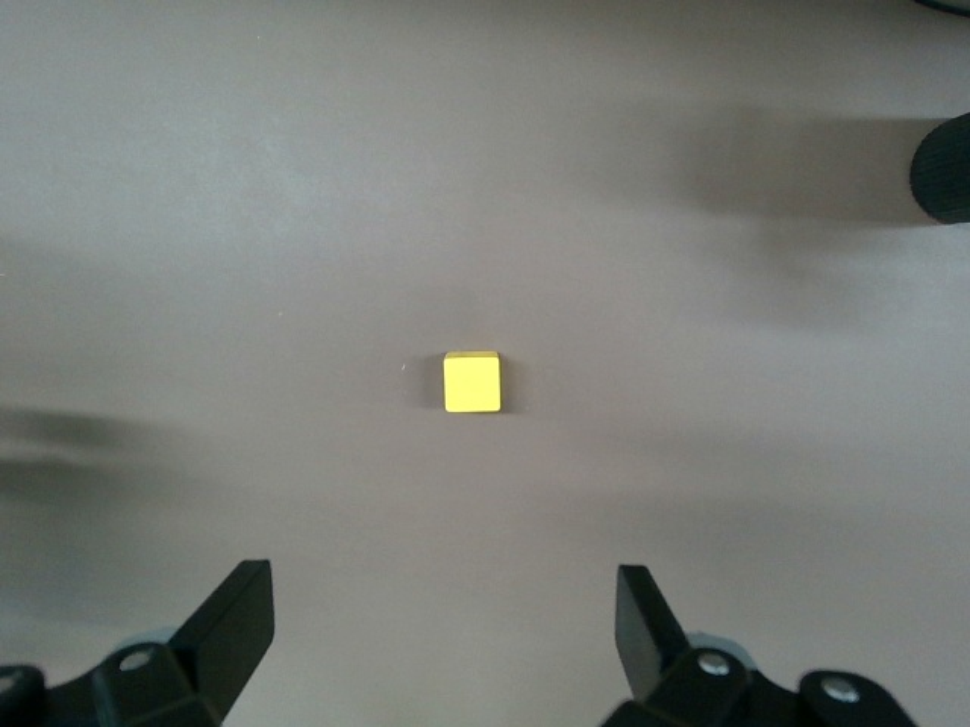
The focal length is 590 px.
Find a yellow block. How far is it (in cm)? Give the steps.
Pixel: (473, 377)
Edge pixels: (471, 351), (473, 411)
Size in pixels = √((473 - 471)² + (411 - 351)²) = 60 px
True size ≈ 5.5 cm
Distance from the camera = focal length · true size / size in pixels = 590 · 5.5 / 60 = 54.1 cm
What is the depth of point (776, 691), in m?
0.104
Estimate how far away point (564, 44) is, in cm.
52.9
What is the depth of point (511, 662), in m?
0.623
